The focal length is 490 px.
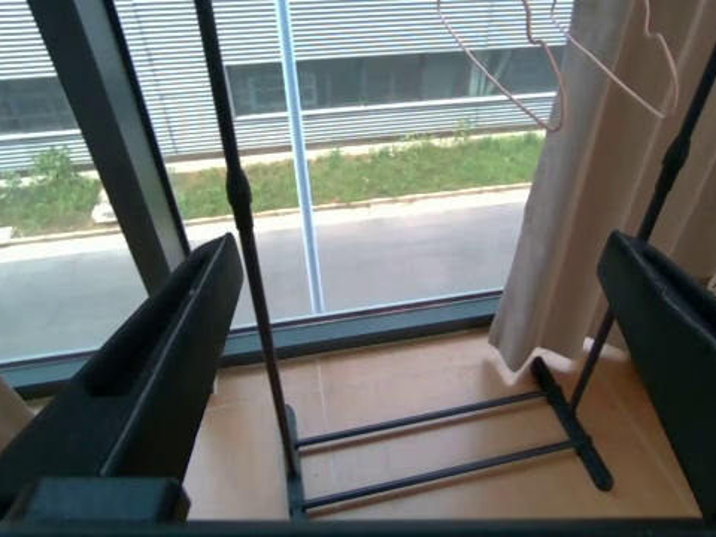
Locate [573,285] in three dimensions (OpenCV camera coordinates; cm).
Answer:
(58.3, 4.6, 128.1)

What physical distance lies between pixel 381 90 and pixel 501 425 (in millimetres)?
931

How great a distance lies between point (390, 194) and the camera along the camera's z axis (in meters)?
1.338

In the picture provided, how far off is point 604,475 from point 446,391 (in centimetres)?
45.4

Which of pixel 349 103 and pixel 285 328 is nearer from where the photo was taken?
pixel 349 103

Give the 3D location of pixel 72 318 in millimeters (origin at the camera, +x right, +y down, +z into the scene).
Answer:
(-803, 141, 1418)

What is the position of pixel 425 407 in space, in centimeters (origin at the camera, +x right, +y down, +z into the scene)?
(19.3, 39.2, 136.2)

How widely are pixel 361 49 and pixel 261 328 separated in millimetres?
646

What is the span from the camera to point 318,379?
1.448m

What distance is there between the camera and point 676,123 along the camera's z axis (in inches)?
39.52

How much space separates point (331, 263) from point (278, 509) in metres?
0.670

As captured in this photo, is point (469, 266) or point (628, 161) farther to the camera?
point (469, 266)

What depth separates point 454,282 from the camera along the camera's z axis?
158.2cm

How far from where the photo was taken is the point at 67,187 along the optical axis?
1165mm

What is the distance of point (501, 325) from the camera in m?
1.395

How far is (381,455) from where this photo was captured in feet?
4.113

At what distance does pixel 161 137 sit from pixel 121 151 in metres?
0.189

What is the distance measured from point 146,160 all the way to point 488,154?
842 mm

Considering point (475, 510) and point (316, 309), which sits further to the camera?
point (316, 309)

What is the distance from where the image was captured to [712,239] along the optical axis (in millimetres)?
1295

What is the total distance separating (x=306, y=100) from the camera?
3.752 feet
